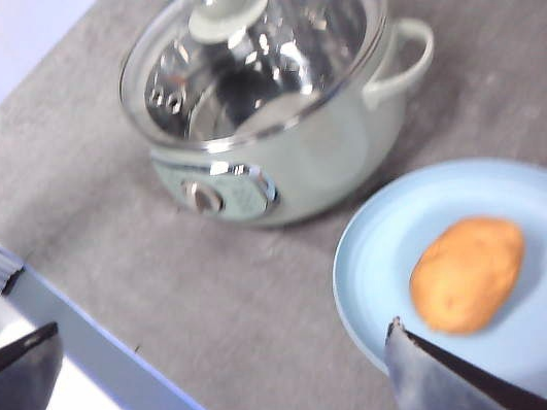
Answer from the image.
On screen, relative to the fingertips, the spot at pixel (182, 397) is lower.
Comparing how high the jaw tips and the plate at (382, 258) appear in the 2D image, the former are lower.
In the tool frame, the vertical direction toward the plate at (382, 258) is down.
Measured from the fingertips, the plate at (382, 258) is 0.296 meters away.
